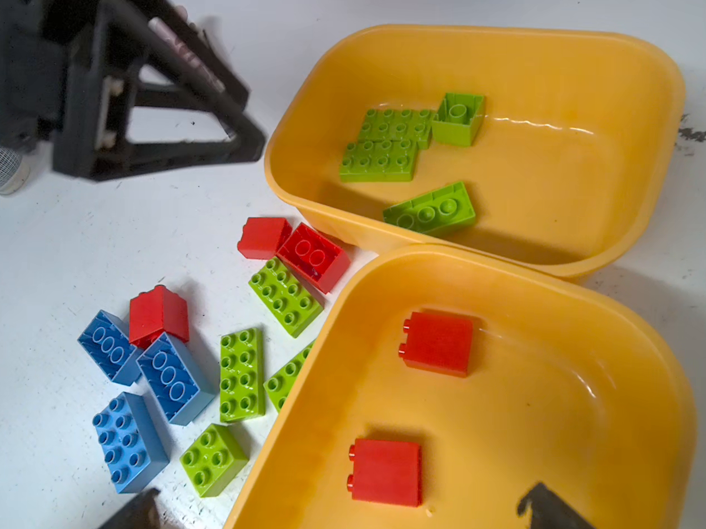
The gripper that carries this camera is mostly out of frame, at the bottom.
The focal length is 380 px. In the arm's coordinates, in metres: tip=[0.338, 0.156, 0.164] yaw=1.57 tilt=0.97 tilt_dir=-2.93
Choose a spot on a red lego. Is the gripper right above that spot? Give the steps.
Red lego: pixel (386, 480)
Where the gripper would land: (413, 503)
Error right in the image ~ -0.015 m
Error up in the image ~ 0.012 m
Image right, in the arm's axes = (cos(yaw), sin(yaw)) = (cos(1.57), sin(1.57)) = (0.001, 1.000)
Image up, in the arm's axes = (-sin(yaw), cos(yaw)) = (-1.000, 0.001)
Move = error right * image right + error up * image up = -0.015 * (0.001, 1.000) + 0.012 * (-1.000, 0.001) = (-0.012, -0.015) m
New position = tip + move = (0.338, 0.156) + (-0.012, -0.015) = (0.326, 0.141) m
Distance to move = sqrt((-0.012)**2 + (-0.015)**2) = 0.019 m
Lined up (within 0.02 m)? 0.019 < 0.02, so yes
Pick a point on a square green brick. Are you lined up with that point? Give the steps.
Square green brick: pixel (211, 462)
Where the gripper would land: (413, 503)
Error right in the image ~ -0.131 m
Error up in the image ~ 0.025 m
Image right, in the arm's axes = (cos(yaw), sin(yaw)) = (cos(1.57), sin(1.57)) = (0.001, 1.000)
Image up, in the arm's axes = (-sin(yaw), cos(yaw)) = (-1.000, 0.001)
Move = error right * image right + error up * image up = -0.131 * (0.001, 1.000) + 0.025 * (-1.000, 0.001) = (-0.025, -0.131) m
New position = tip + move = (0.338, 0.156) + (-0.025, -0.131) = (0.313, 0.025) m
Distance to move = sqrt((-0.025)**2 + (-0.131)**2) = 0.133 m
Lined up (within 0.02 m)? 0.133 >= 0.02, so no
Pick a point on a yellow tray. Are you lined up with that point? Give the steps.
Yellow tray: pixel (571, 408)
Where the gripper would land: (413, 503)
Error right in the image ~ 0.092 m
Error up in the image ~ 0.044 m
Image right, in the arm's axes = (cos(yaw), sin(yaw)) = (cos(1.57), sin(1.57)) = (0.001, 1.000)
Image up, in the arm's axes = (-sin(yaw), cos(yaw)) = (-1.000, 0.001)
Move = error right * image right + error up * image up = 0.092 * (0.001, 1.000) + 0.044 * (-1.000, 0.001) = (-0.044, 0.092) m
New position = tip + move = (0.338, 0.156) + (-0.044, 0.092) = (0.294, 0.248) m
Distance to move = sqrt((-0.044)**2 + 0.092**2) = 0.102 m
Lined up (within 0.02 m)? 0.102 >= 0.02, so no
